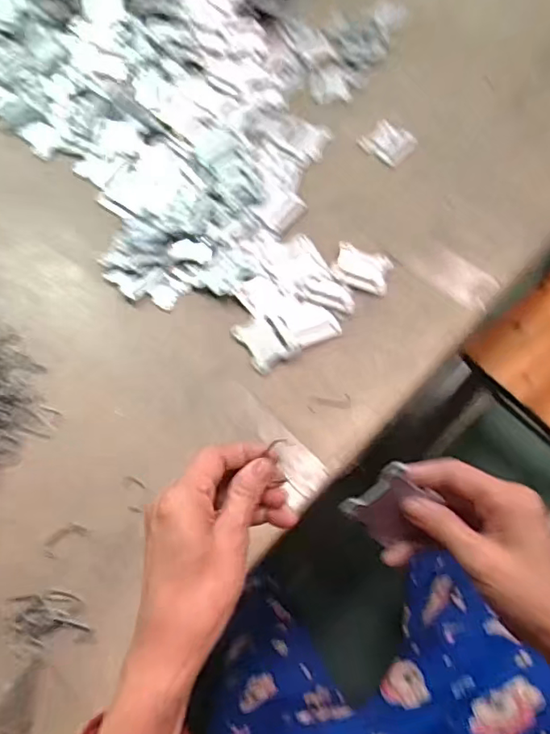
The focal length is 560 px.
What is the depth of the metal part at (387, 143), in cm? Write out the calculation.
Edges: (366, 133), (406, 158)
Physical span ≈ 5.3 cm
Apparent span = √((406 - 366)² + (158 - 133)²) = 47 px
Distance from the camera = focal length · physical span / apparent span = 560 · 5.3 / 47 = 63.1 cm
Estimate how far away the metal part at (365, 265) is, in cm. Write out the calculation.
Edges: (330, 264), (387, 285)
Physical span ≈ 6.0 cm
Apparent span = √((387 - 330)² + (285 - 264)²) = 61 px
Distance from the camera = focal length · physical span / apparent span = 560 · 6.0 / 61 = 55.1 cm
